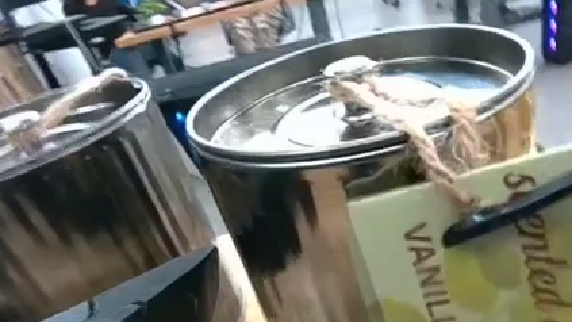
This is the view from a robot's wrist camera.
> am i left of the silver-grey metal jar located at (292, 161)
No
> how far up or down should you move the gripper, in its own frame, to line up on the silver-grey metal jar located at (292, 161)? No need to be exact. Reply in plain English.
The TCP, moving up or down in the tool frame to center on the silver-grey metal jar located at (292, 161), needs to go 3 cm up.
